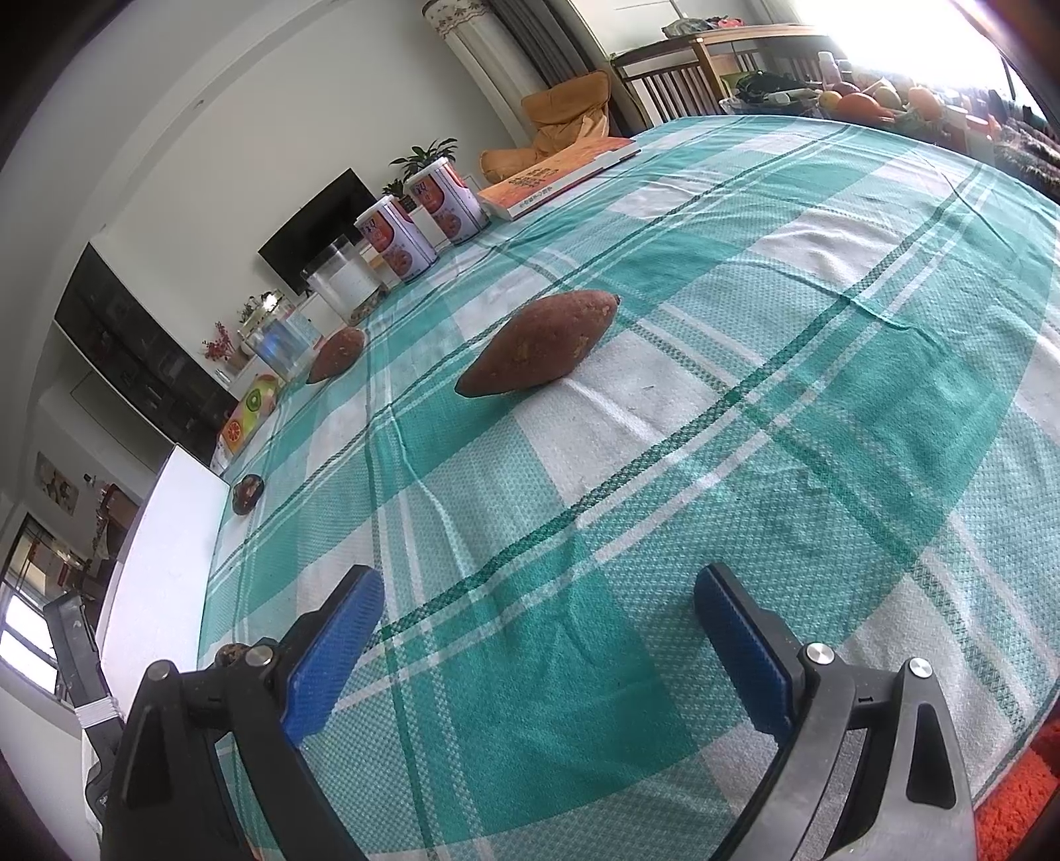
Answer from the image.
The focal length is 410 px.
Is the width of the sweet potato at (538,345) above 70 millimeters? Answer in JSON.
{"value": false}
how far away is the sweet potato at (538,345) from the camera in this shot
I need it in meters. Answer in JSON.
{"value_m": 0.191}
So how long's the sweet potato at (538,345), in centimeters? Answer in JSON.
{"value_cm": 7.7}
